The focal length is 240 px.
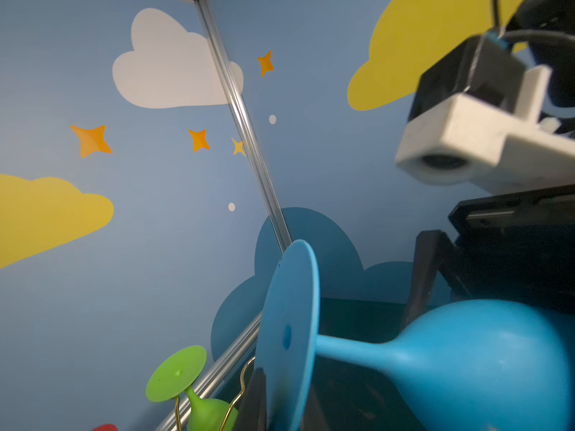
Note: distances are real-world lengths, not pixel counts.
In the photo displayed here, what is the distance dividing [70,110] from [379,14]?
2.063 feet

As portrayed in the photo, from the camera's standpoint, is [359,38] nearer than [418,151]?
No

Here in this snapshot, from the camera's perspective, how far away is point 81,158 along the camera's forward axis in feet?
1.470

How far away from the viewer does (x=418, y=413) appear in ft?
0.307

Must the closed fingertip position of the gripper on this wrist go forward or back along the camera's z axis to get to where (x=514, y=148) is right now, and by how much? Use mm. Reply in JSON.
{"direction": "forward", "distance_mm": 18}

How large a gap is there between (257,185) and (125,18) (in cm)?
48.3

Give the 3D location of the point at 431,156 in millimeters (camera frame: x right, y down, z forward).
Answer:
(68, -25, 121)

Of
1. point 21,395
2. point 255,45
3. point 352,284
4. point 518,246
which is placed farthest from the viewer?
point 352,284

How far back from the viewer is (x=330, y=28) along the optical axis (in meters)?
0.603

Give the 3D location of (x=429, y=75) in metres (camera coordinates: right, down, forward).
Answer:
(0.068, -0.062, 0.128)

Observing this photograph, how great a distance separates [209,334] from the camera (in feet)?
2.009

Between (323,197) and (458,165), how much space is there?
0.647m

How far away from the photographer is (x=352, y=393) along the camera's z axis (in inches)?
19.49

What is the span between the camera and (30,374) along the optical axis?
346mm

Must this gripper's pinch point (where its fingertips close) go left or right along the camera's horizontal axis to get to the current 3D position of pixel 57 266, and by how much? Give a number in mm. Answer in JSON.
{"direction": "left", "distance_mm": 394}

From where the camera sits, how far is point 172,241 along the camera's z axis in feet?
1.855

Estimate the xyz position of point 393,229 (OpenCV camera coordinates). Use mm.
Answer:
(292, 42, 687)

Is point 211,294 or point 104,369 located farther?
point 211,294

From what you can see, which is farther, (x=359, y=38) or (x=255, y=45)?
(x=255, y=45)

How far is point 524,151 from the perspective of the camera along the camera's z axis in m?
0.108

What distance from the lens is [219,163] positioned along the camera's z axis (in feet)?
2.338

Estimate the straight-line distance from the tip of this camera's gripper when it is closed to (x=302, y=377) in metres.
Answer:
0.031

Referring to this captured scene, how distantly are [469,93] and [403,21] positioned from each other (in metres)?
0.559

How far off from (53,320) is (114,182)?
25.5 cm

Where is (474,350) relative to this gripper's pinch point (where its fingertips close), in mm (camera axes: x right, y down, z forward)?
(77, -12, 3)

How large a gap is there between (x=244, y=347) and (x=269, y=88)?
690mm

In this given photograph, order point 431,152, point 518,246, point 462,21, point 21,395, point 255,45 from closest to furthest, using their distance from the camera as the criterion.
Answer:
point 431,152, point 518,246, point 21,395, point 462,21, point 255,45
